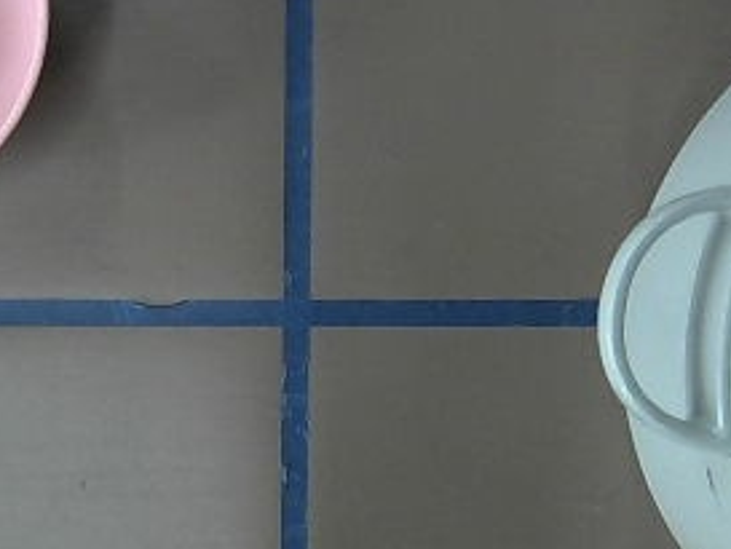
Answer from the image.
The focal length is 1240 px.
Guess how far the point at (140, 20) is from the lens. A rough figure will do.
Roughly 45 cm.
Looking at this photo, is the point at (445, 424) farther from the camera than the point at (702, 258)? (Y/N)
Y
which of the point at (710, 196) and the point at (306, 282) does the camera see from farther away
It would be the point at (306, 282).
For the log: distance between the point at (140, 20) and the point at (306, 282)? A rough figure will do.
Roughly 11 cm in a straight line.
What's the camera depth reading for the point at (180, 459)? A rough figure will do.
The depth is 45 cm.
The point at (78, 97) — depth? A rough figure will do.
The camera is 45 cm from the point at (78, 97).
